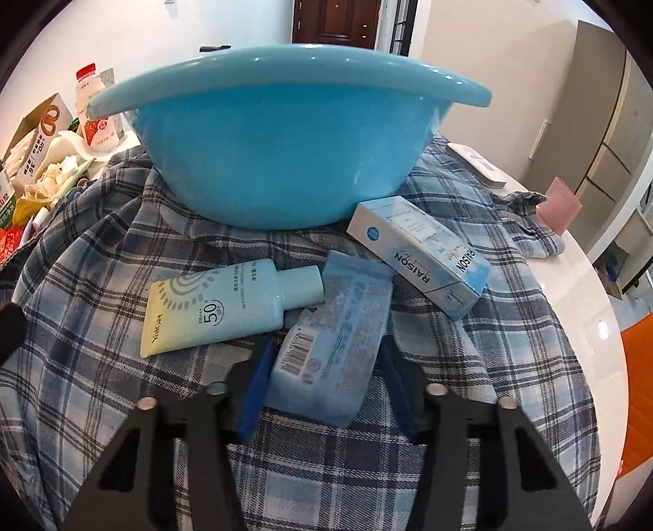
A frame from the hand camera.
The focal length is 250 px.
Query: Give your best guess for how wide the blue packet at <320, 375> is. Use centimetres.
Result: 4.0
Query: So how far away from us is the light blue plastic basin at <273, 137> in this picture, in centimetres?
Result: 8.9
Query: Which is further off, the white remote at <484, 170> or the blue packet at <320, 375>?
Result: white remote
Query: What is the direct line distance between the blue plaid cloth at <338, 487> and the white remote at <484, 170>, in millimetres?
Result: 356
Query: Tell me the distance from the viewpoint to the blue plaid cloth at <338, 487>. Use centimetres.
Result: 8.6
